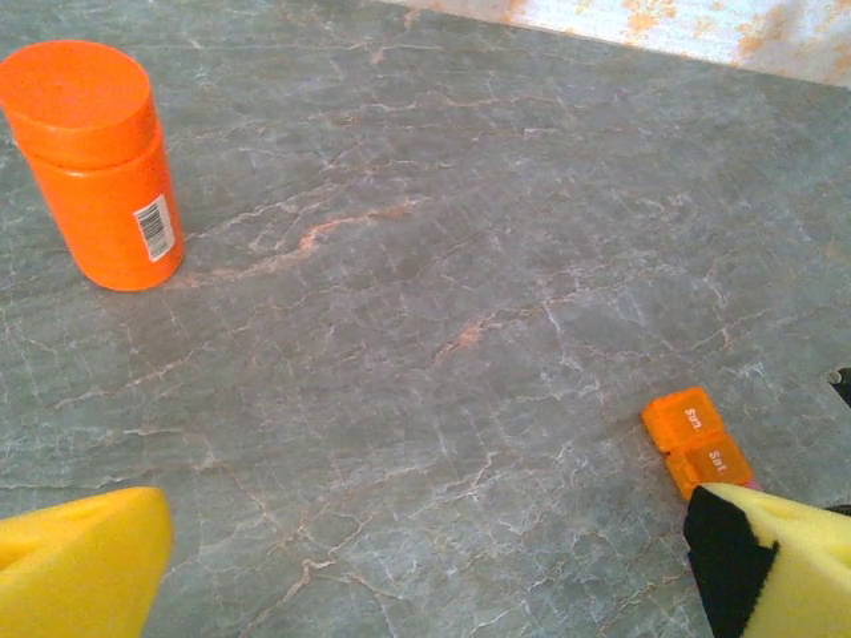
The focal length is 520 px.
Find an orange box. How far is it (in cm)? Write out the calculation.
Pixel: (684, 418)
Opposite edges: (649, 431), (712, 406)
Size in pixels = sqrt((712 - 649)^2 + (431 - 406)^2) = 68 px
Real size ≈ 4.0 cm
Distance from the camera = focal length * real size / size in pixels = 520 * 4.0 / 68 = 30.6 cm
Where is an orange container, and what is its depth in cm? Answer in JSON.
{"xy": [75, 99], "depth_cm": 19.2}
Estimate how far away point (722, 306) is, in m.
0.38
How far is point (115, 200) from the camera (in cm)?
21.8
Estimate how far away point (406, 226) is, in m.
0.34
